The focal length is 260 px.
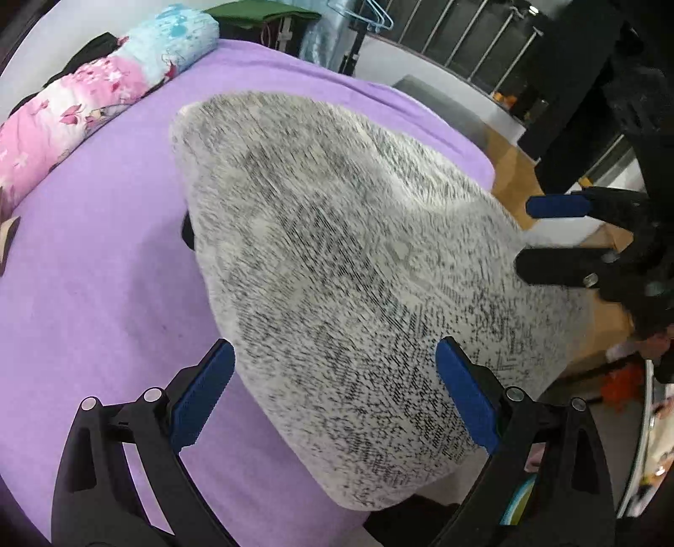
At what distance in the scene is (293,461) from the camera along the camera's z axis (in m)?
0.260

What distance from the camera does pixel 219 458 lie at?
0.237 metres

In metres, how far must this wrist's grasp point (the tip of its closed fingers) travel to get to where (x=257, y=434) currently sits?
0.238

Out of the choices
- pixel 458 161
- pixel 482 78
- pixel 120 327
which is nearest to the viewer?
pixel 120 327

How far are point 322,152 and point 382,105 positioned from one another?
55.4 centimetres

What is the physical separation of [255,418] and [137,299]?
233 millimetres

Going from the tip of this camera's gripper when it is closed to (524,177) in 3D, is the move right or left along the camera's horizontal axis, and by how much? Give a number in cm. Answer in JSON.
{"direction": "right", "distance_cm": 92.7}

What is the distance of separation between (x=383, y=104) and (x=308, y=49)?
0.725 m

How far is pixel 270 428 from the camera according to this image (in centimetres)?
27.6

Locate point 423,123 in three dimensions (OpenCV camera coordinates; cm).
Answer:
(25.6, -40.4, 59.8)

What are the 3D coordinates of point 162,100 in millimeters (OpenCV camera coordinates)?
(-467, -469, 483)

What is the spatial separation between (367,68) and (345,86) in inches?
24.11

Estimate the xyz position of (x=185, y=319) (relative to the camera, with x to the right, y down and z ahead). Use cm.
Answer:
(-19.7, 6.8, 30.5)

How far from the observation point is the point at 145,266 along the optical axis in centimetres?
31.5

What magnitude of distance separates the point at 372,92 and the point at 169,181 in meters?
0.589

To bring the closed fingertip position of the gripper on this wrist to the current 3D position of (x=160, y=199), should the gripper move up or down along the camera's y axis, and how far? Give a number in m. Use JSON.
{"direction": "up", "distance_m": 0.157}

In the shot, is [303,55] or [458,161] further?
[303,55]

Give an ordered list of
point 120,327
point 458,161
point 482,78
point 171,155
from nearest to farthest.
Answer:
point 120,327 → point 171,155 → point 458,161 → point 482,78

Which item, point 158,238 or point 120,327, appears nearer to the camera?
point 120,327

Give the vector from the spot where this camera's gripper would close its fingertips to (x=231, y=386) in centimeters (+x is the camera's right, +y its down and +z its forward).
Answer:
(-12.7, 11.3, 15.7)

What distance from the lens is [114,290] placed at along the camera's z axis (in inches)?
11.20

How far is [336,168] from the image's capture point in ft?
0.667

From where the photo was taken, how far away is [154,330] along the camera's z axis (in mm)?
285

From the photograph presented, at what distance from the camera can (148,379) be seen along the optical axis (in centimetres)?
25.0

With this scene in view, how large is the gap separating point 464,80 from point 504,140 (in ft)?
1.123

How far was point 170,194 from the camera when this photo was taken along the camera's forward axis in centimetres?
37.4

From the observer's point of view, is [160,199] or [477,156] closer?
[160,199]
